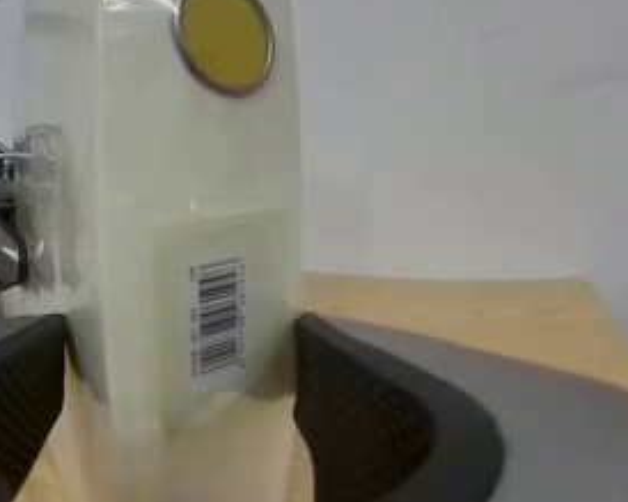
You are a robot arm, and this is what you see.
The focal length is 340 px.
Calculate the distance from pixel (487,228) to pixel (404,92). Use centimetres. About 19.6 centimetres apart.
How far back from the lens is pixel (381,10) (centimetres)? Close to 39.2 centimetres.
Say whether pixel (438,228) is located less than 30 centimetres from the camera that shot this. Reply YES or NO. NO.
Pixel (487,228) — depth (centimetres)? About 46.0 centimetres from the camera.
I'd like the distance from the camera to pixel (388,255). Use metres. Approximately 0.509 metres.
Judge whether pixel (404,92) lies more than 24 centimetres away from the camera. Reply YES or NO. YES.
